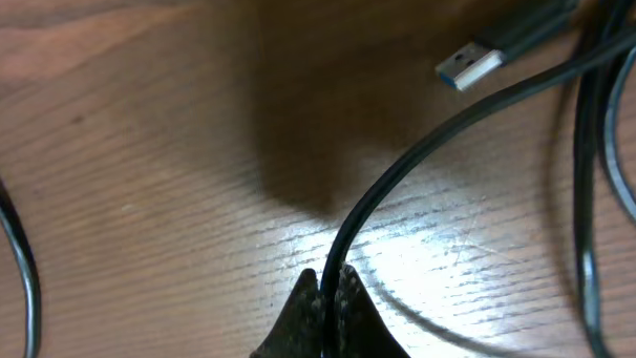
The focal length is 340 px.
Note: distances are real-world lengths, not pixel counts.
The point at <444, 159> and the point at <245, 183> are 68 millimetres apart.
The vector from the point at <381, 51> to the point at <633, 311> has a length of 121 millimetres.
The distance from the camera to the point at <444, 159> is 109 millimetres.
